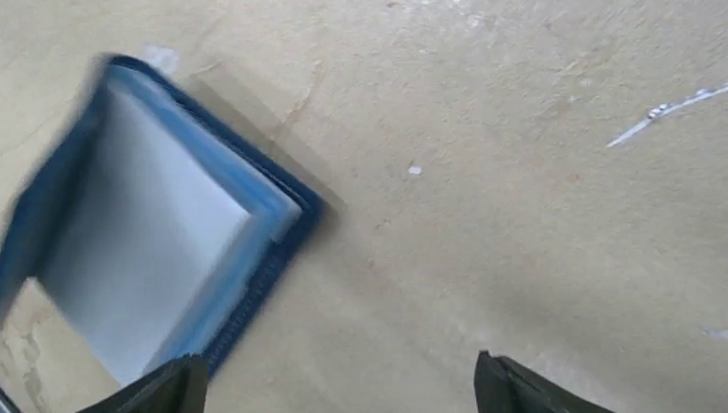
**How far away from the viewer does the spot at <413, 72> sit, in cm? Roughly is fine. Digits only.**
17

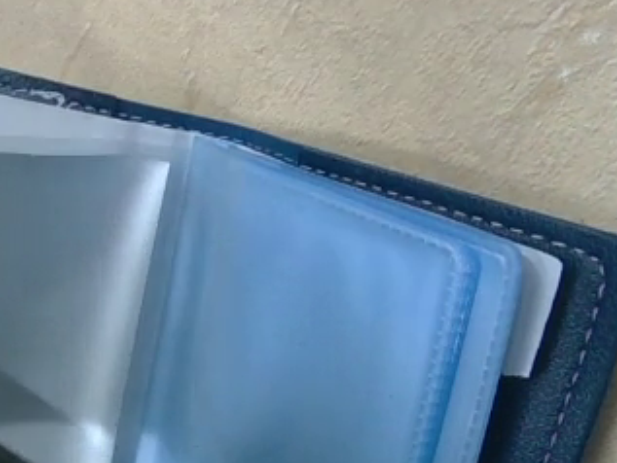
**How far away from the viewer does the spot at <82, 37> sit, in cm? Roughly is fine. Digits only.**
19

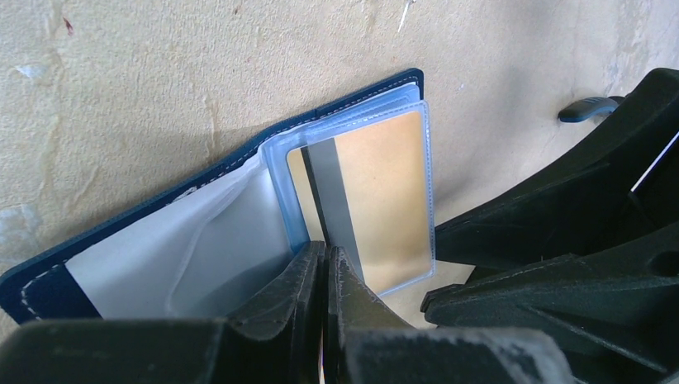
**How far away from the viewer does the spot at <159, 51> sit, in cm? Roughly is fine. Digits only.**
10

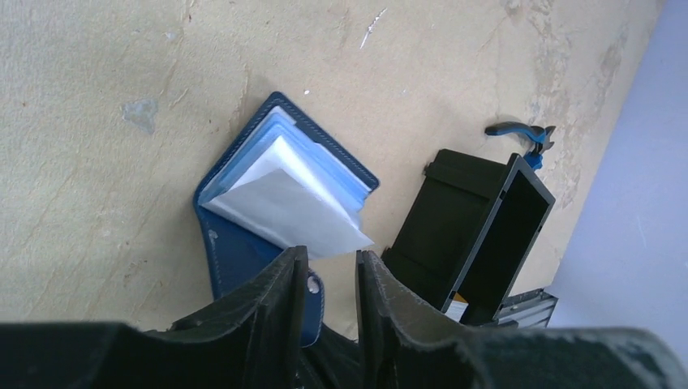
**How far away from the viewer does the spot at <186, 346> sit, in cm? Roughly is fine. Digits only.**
4

